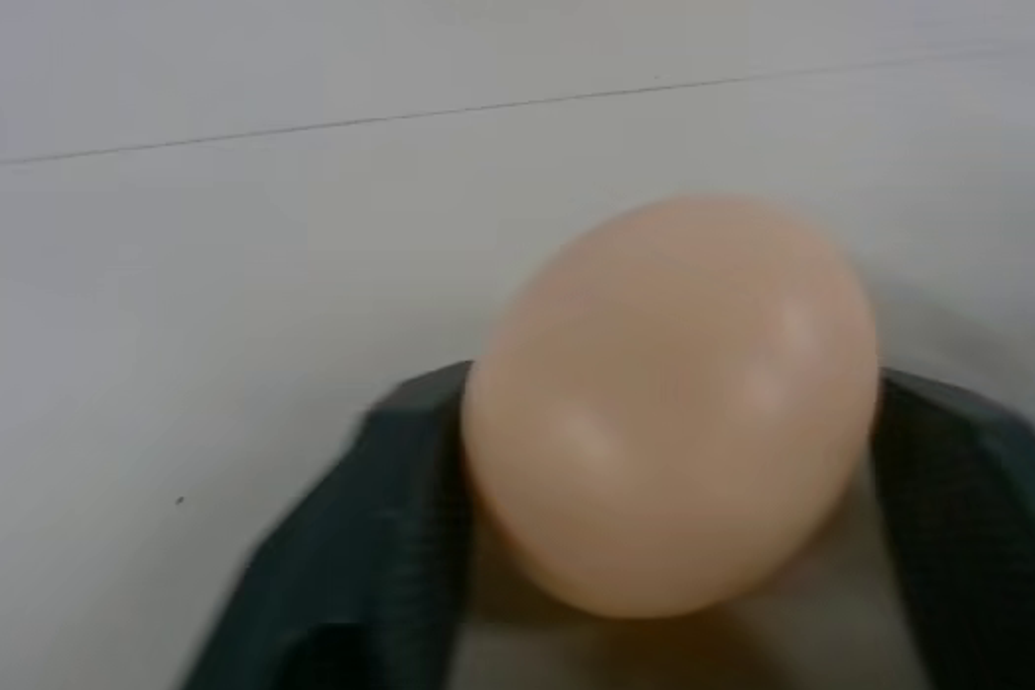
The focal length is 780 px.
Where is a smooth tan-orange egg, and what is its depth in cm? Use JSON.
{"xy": [667, 405], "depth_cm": 7.3}
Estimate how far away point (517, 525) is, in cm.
7.7
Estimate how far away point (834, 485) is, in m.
0.079
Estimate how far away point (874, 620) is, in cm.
8.6
